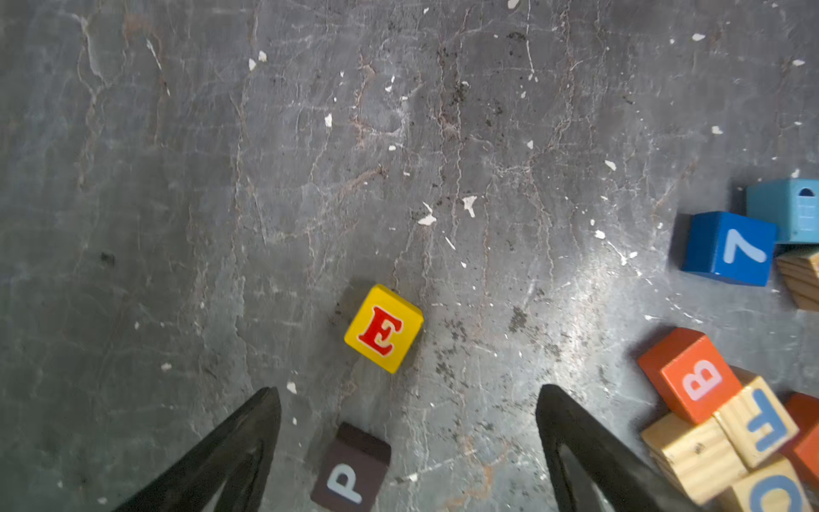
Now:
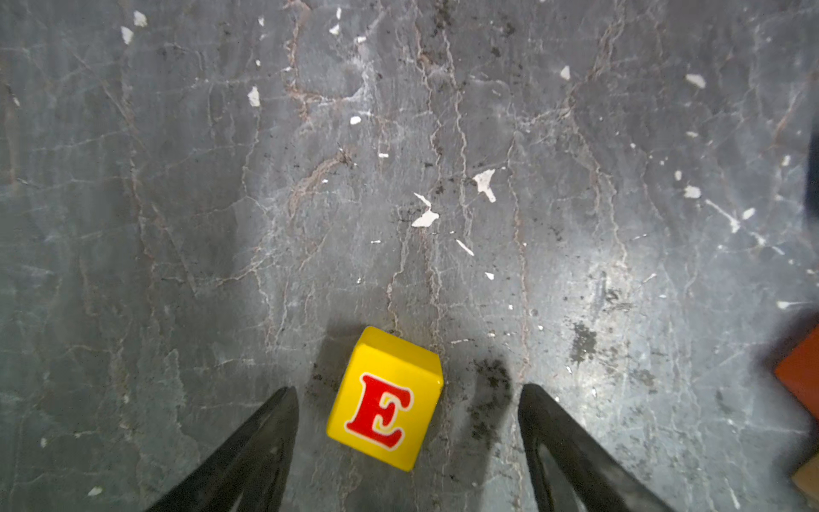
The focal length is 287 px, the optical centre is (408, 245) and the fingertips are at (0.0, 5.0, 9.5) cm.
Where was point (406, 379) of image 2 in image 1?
[400, 314]
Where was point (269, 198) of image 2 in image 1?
[326, 187]
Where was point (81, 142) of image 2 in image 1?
[207, 126]
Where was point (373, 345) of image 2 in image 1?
[382, 290]
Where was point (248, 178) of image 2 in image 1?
[315, 171]
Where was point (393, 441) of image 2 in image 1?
[386, 351]
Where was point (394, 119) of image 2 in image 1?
[417, 152]
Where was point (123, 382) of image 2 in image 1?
[203, 293]
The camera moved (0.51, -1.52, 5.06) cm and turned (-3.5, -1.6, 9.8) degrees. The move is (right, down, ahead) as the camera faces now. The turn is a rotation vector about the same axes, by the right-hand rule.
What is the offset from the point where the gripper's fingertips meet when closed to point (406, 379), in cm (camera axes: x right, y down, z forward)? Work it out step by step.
In image 1: (400, 314)
Lens distortion: small
Corrected for the turn = (400, 314) rotated by (3.5, 1.6, -9.8) degrees = (418, 295)
Disparity in y = 295 - 379 = -84 px
Pixels from centre = 295 - 245 = 50 px
Depth = (focal length × move down - pixels from centre × move ahead) / disparity = (287 × (-1.52) - 50 × 5.06) / (-84) = (-436.24 - 253) / (-84) = -689.24 / (-84) = 8.2 cm
Right of the camera ≈ -0.1 cm
Down from the camera ≈ 3.6 cm
From the fingertips = (right, down, depth) - fingertips = (-0.1, 3.6, 8.2) - (0.0, 5.0, 9.5) = (-0.1, -1.4, -1.3) cm
Is that point where the fingertips would close? no
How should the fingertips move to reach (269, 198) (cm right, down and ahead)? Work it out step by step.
In image 1: (326, 187)
Lens distortion: small
Corrected for the turn = (326, 187) rotated by (3.5, 1.6, -9.8) degrees = (323, 183)
Disparity in x = 323 - 269 = 54 px
Pixels from centre = 323 - 408 = -85 px
Depth = (focal length × move right - pixels from centre × move ahead) / disparity = (287 × 0.51 - (-85) × 5.06) / 54 = (146.37 - (-430.1)) / 54 = 576.47 / 54 = 10.7 cm
Right of the camera ≈ -5.2 cm
Down from the camera ≈ -1.6 cm
From the fingertips = (right, down, depth) - fingertips = (-5.2, -1.6, 10.7) - (0.0, 5.0, 9.5) = (-5.2, -6.6, 1.2) cm
Is that point where the fingertips would close? no
